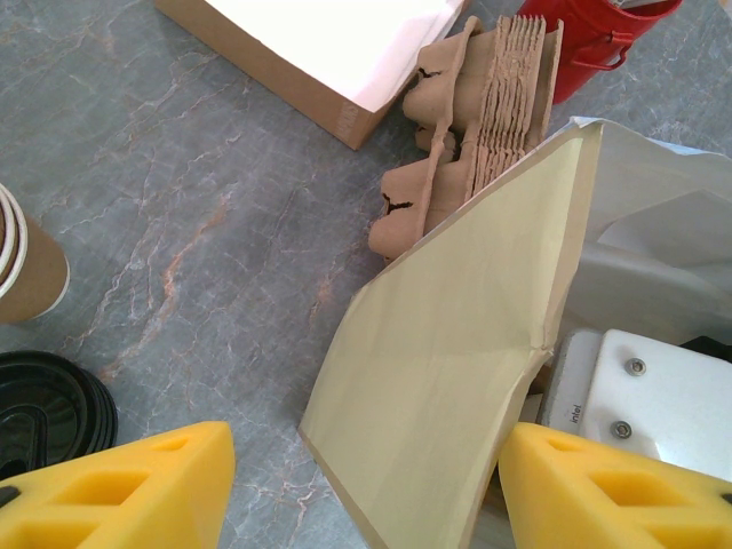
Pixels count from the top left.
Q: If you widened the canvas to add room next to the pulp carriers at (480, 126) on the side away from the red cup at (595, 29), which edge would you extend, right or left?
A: left
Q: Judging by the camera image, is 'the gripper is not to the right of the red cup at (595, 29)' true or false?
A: true
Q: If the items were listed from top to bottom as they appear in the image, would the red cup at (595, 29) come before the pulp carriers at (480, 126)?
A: yes
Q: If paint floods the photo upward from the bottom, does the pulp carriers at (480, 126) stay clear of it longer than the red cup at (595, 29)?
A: no
